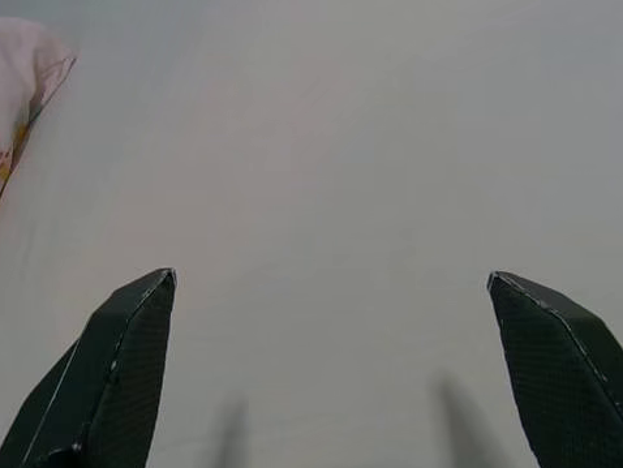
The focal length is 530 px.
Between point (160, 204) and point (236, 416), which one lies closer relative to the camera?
point (236, 416)

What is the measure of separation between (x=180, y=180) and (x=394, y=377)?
6.92 inches

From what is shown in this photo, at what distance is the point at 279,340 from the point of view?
0.693ft

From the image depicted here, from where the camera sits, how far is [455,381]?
6.96 inches

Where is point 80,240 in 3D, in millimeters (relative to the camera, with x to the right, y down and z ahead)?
(-137, 4, 309)

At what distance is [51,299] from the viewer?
287 mm

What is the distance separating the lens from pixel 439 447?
0.551 ft

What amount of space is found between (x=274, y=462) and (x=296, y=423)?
1.5 centimetres

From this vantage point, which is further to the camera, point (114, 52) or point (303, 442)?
point (114, 52)

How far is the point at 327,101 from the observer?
0.292m

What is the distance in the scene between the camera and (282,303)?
220 mm

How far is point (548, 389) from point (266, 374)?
5.20 inches

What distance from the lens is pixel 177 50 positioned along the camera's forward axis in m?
0.414

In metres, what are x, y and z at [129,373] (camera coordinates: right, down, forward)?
(-0.028, 0.021, 0.081)

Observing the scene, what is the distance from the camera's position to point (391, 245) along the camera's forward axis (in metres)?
0.215

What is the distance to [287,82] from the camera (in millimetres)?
319

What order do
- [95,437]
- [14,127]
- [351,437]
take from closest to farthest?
[95,437] → [351,437] → [14,127]

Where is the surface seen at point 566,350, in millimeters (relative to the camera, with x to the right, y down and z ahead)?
(39, 18, 84)

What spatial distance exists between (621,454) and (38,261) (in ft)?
1.042

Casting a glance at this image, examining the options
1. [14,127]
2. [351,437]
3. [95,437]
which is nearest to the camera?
[95,437]

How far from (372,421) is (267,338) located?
55 mm

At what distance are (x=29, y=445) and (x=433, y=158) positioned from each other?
7.87 inches

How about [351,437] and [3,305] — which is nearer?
[351,437]
